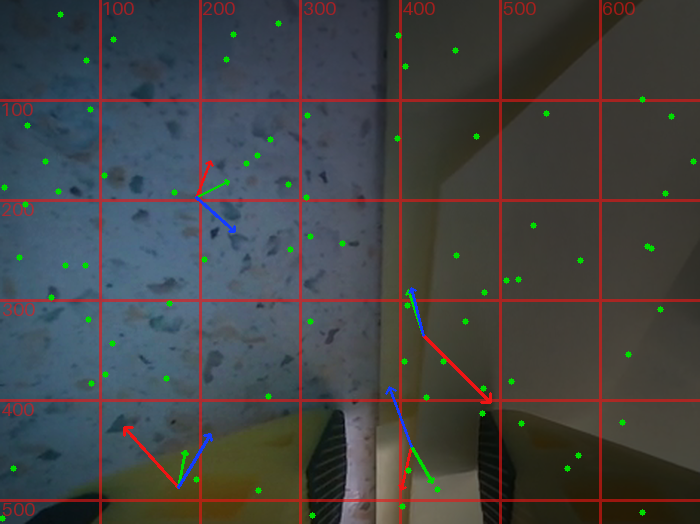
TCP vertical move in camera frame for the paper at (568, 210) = Up.
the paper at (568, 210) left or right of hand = Right.
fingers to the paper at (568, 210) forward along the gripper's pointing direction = 0.02 m.
